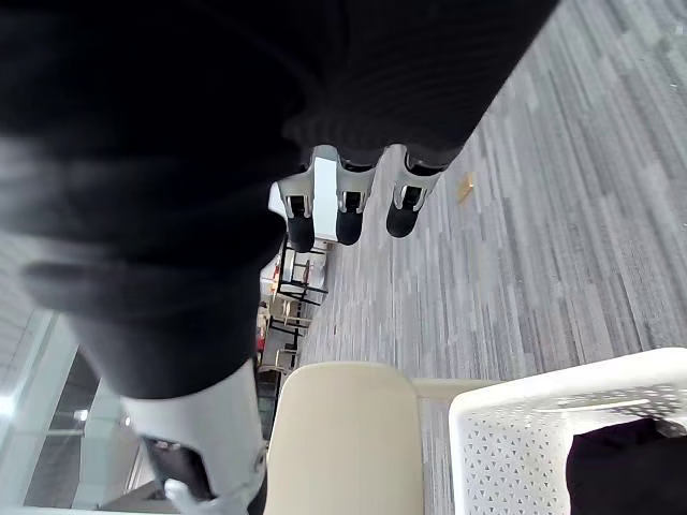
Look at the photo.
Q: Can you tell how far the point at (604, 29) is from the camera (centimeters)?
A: 79.5
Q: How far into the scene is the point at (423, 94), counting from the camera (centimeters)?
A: 6.1
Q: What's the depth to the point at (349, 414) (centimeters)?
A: 42.1
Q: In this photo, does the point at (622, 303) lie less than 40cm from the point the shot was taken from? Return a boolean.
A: false
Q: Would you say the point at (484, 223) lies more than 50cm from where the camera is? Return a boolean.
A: true
